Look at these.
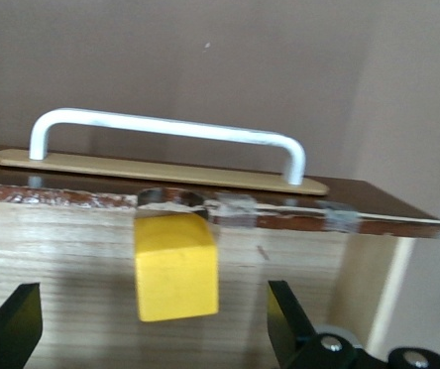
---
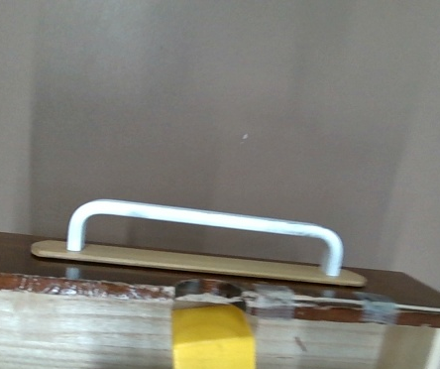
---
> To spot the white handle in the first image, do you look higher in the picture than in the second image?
Yes
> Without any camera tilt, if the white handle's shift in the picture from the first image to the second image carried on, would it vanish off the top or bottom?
Bottom
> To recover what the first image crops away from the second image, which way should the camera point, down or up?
Up
